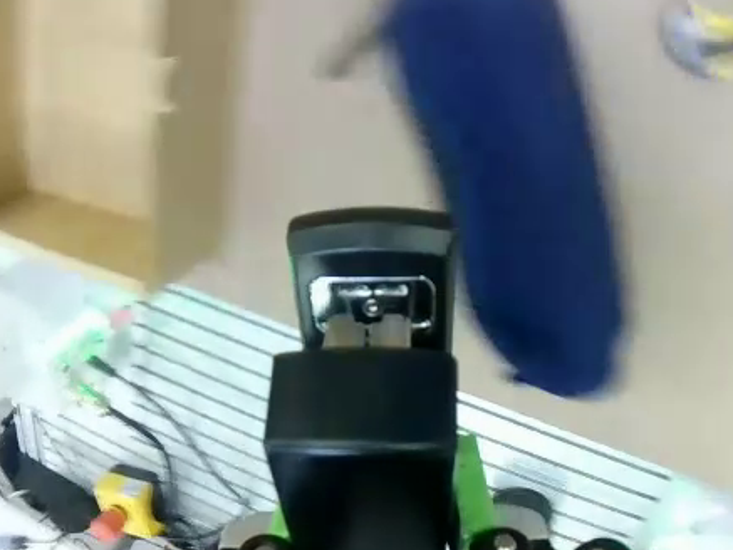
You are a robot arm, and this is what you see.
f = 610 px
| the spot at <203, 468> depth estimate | 690 mm. |
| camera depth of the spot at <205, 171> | 343 mm. |
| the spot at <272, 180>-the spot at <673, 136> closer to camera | The spot at <673, 136>. |
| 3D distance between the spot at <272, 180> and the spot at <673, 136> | 233 mm. |
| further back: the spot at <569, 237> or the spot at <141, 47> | The spot at <141, 47>. |
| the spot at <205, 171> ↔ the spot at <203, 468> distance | 468 mm. |
